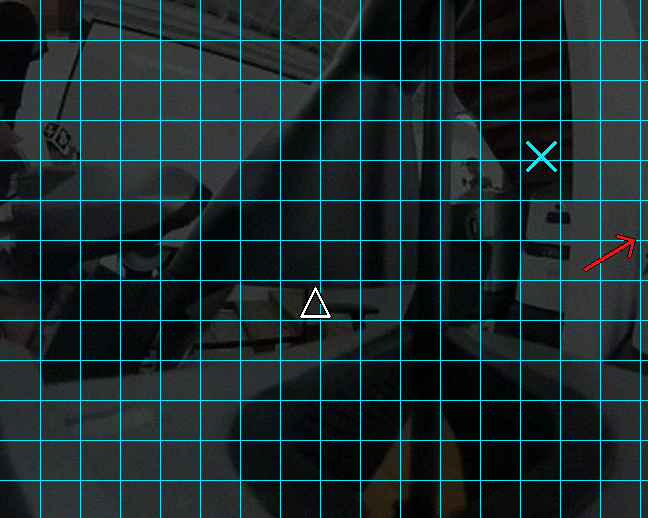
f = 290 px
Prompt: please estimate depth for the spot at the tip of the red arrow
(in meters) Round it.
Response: 1.2 m

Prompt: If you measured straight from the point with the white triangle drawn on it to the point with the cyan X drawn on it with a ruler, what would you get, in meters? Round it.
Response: 2.6 m

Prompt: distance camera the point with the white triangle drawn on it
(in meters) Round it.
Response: 2.9 m

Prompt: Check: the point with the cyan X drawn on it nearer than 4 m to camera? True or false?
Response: True

